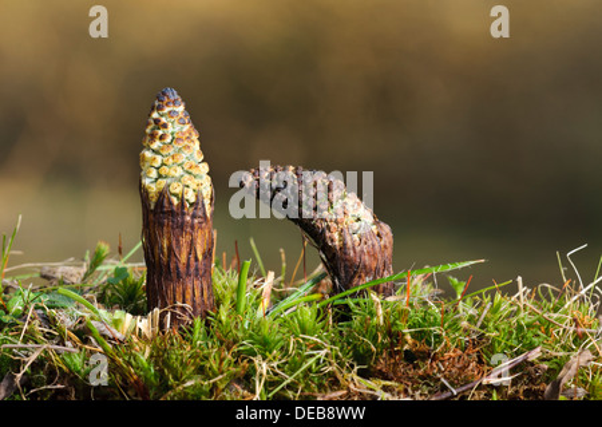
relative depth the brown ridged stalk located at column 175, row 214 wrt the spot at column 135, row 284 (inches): -1.5
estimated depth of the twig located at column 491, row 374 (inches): 8.7
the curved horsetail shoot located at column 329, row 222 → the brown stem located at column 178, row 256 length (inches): 1.5
